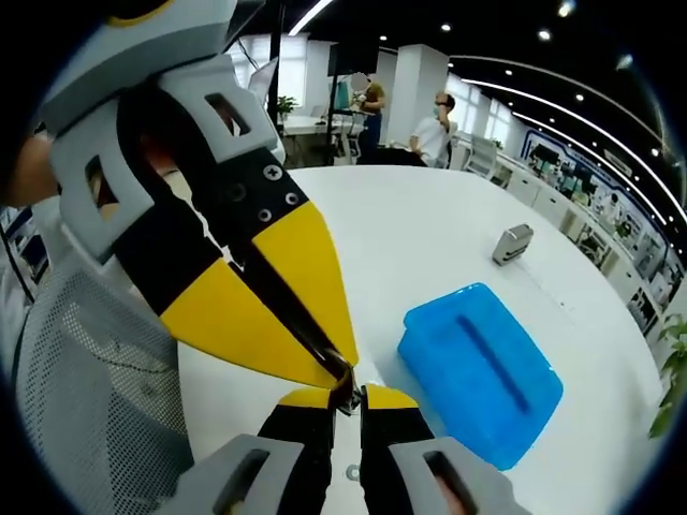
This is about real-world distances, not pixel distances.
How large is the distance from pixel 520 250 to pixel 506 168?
2564mm

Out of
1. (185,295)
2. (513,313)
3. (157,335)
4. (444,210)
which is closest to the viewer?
(185,295)

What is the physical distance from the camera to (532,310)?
10.83 inches

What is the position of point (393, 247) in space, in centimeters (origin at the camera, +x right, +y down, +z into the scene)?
(7.4, -4.0, 34.9)

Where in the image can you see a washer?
(353, 472)

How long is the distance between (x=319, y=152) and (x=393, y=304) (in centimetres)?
227.5

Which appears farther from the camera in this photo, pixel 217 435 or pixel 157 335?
pixel 157 335

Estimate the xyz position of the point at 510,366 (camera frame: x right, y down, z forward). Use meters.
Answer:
(0.183, 0.104, 0.188)

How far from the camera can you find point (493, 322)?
0.695 feet

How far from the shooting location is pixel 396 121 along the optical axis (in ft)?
9.538

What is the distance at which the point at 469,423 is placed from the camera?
0.127m

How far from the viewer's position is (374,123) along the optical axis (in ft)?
5.948

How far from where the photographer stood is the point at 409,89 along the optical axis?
2423 millimetres

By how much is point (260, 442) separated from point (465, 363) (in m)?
0.223

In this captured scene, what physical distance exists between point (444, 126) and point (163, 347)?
2263 millimetres

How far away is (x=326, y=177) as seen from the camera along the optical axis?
22.08 inches

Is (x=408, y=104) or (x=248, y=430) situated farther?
(x=408, y=104)

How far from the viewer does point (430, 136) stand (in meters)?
1.658
